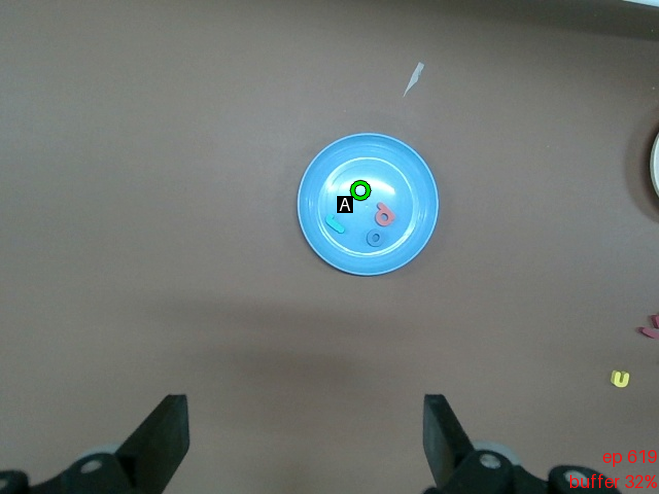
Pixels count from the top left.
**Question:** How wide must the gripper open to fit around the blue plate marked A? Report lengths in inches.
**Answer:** 7.8 in.

